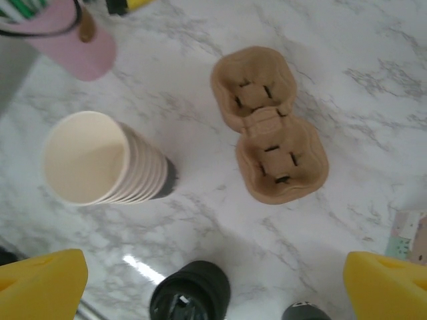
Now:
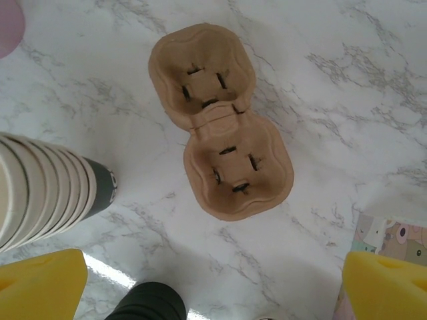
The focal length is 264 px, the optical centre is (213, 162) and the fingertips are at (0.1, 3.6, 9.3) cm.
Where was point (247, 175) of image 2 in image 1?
[288, 169]
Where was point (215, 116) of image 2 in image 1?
[262, 117]
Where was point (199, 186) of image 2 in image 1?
[248, 172]
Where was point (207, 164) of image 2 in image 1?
[255, 159]
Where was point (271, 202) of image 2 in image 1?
[309, 188]
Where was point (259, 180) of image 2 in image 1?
[299, 173]
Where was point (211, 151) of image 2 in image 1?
[258, 147]
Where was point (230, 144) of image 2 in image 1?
[274, 142]
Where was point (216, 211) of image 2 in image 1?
[261, 194]
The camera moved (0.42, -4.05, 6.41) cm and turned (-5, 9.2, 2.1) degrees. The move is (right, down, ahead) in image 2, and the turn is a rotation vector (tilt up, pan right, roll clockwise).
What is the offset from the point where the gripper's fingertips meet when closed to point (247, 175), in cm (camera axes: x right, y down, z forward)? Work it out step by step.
Same point in image 1: (288, 169)
Lens distortion: small
Without the rotation = (288, 169) rotated by (5, -9.2, -2.1) degrees = (244, 144)
Shift in y = 144 - 175 = -31 px
Pixels from centre = 144 - 162 = -18 px
Depth = (focal length · move down - pixels from centre · move ahead) / shift = (264 · (-4.05) - (-18) · 6.41) / (-31) = (-1069.2 - (-115.38)) / (-31) = -953.82 / (-31) = 30.8 cm
Right of the camera = (x - centre x) · depth / focal length = (247 - 213) · 30.8 / 264 = 4.0 cm
Down from the camera = (y - centre y) · depth / focal length = (175 - 162) · 30.8 / 264 = 1.5 cm
From the fingertips = (right, down, depth) - fingertips = (4.0, 1.5, 30.8) - (0.1, 3.6, 9.3) = (3.9, -2.1, 21.5) cm
Would the fingertips close on that exact spot? no
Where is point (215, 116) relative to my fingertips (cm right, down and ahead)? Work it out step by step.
Same point in image 1: (262, 117)
Lens distortion: small
Without the rotation = (262, 117) rotated by (5, -9.2, -2.1) degrees = (217, 93)
Shift in y = 93 - 116 = -23 px
Pixels from centre = 93 - 162 = -69 px
Depth = (focal length · move down - pixels from centre · move ahead) / shift = (264 · (-4.05) - (-69) · 6.41) / (-23) = (-1069.2 - (-442.29)) / (-23) = -626.91 / (-23) = 27.3 cm
Right of the camera = (x - centre x) · depth / focal length = (215 - 213) · 27.3 / 264 = 0.2 cm
Down from the camera = (y - centre y) · depth / focal length = (116 - 162) · 27.3 / 264 = -4.8 cm
From the fingertips = (right, down, depth) - fingertips = (0.2, -4.8, 27.3) - (0.1, 3.6, 9.3) = (0.1, -8.4, 18.0) cm
Would the fingertips close on that exact spot? no
